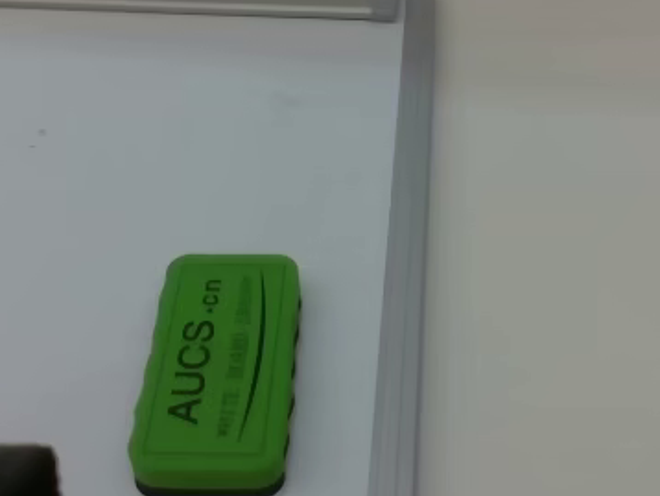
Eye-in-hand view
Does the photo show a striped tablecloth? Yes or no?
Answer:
no
Range to the eraser at (216, 375), in cm?
Answer:
44.6 centimetres
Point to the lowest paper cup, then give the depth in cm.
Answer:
lowest paper cup not visible
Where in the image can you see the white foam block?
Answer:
not found
